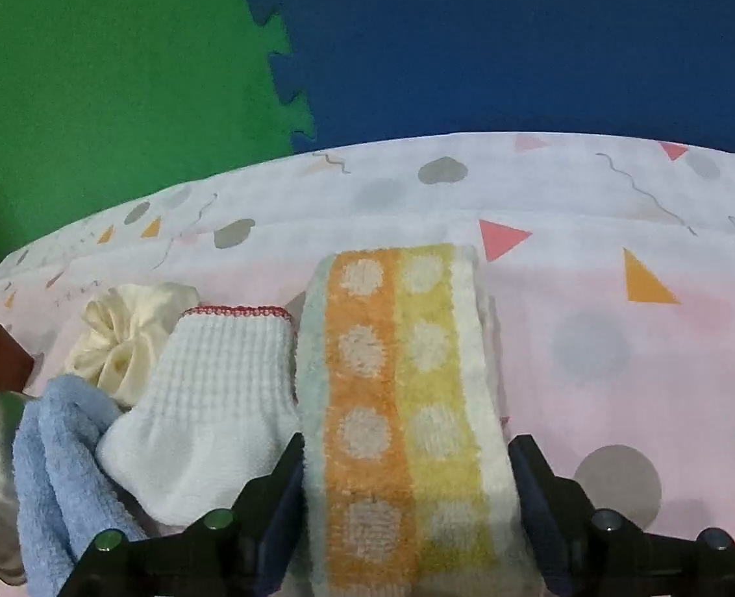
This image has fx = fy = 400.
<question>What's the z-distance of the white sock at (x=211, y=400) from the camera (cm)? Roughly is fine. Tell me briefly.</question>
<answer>Around 12 cm.</answer>
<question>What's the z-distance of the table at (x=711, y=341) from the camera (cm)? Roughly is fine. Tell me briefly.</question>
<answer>Around 12 cm.</answer>
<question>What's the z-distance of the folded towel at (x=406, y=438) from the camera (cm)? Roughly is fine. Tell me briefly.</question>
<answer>Around 10 cm.</answer>
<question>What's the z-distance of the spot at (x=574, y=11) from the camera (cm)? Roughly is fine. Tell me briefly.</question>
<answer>Around 19 cm.</answer>
